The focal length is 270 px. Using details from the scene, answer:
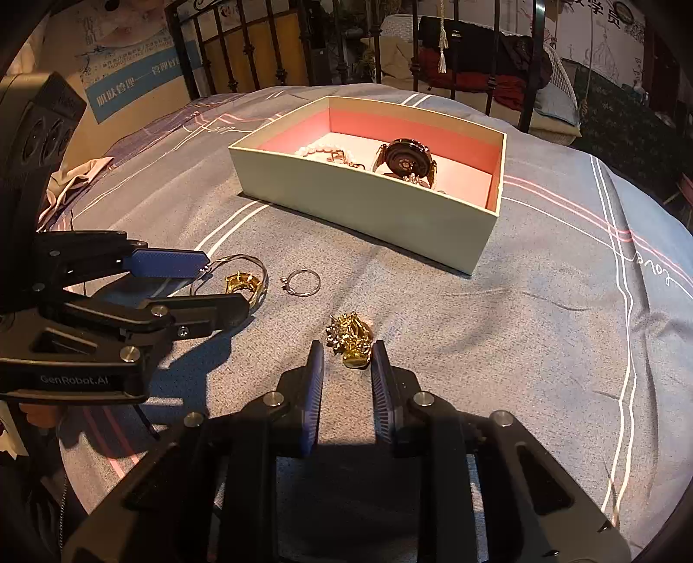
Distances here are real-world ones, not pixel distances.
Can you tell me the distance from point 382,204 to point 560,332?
0.13 m

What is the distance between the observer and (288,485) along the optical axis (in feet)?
0.28

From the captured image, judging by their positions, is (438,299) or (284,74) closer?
(438,299)

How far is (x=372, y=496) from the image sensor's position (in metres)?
0.08

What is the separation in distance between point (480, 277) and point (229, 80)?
108.8cm

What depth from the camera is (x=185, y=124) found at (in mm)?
421

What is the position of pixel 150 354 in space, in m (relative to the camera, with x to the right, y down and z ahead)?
(-0.064, 0.024, 0.068)

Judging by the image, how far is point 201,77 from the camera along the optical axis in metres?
0.77

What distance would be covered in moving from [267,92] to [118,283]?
0.50 metres

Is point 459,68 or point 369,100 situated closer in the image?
point 369,100

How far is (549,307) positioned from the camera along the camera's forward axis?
124 mm

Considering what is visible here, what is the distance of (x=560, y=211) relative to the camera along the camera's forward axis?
7.16 inches

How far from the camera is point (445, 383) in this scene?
107mm

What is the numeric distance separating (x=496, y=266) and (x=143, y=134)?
0.84m

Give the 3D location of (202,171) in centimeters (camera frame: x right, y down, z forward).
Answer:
(-16.0, -12.3, 25.2)

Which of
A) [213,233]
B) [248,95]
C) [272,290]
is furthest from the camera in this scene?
[248,95]

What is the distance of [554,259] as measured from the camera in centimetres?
14.8

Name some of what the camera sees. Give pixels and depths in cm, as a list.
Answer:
- box (368,199): 15.1 cm
